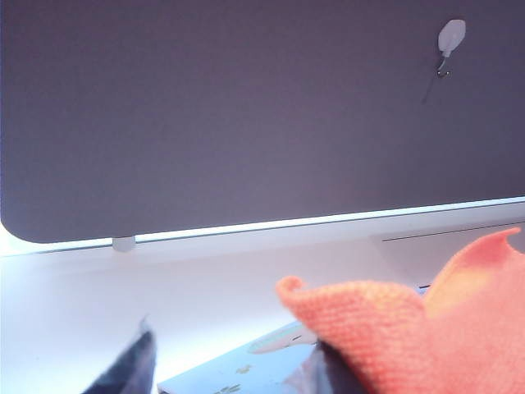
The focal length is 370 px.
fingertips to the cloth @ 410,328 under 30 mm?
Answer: Nope.
